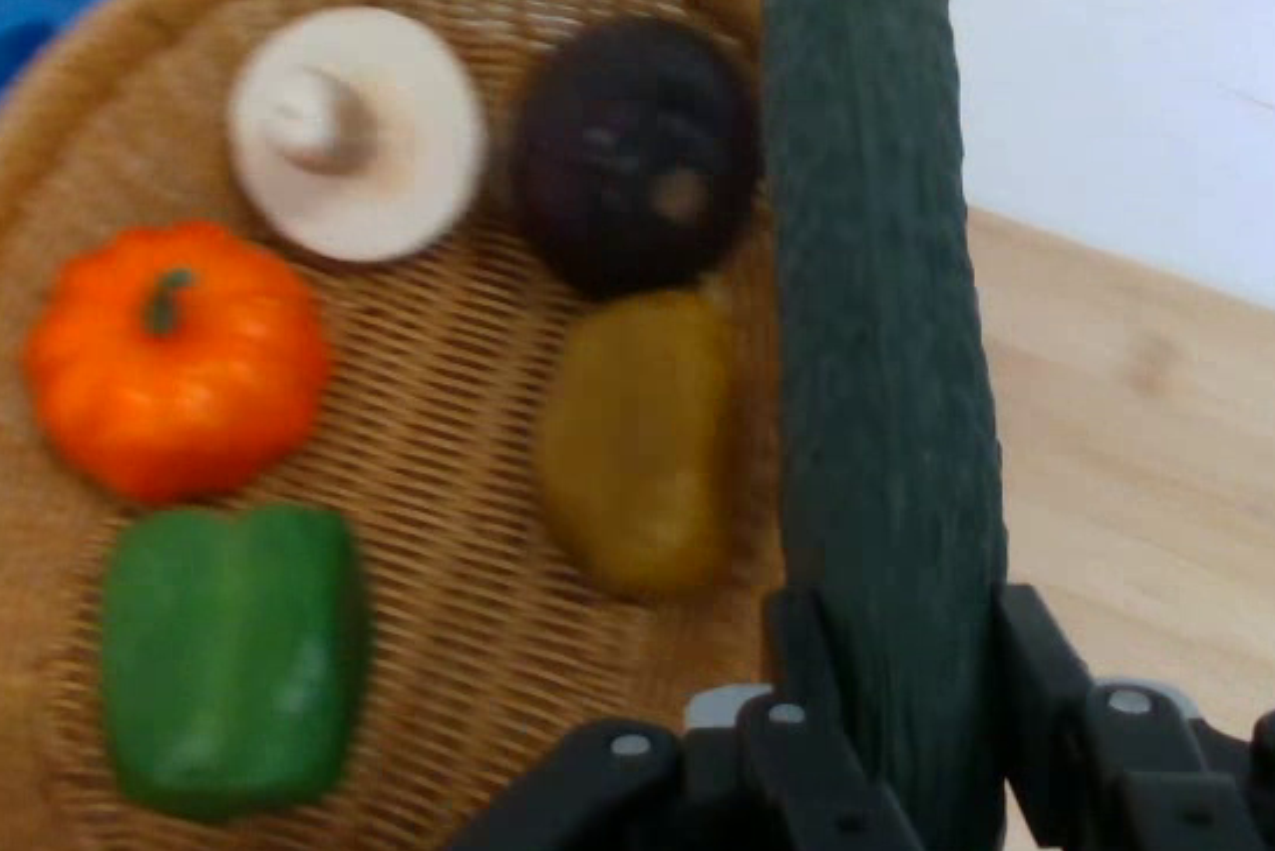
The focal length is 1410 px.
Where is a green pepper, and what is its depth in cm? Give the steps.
Location: (227, 653)
Endpoints: (235, 511), (235, 817)
Size in the image = 817 − 511 = 306 px
Physical size ≈ 7.8 cm
Depth = focal length × physical size ÷ size in the image = 1410 × 7.8 ÷ 306 = 35.9 cm
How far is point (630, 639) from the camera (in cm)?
41.9
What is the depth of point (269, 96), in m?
0.442
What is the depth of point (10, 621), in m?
0.416
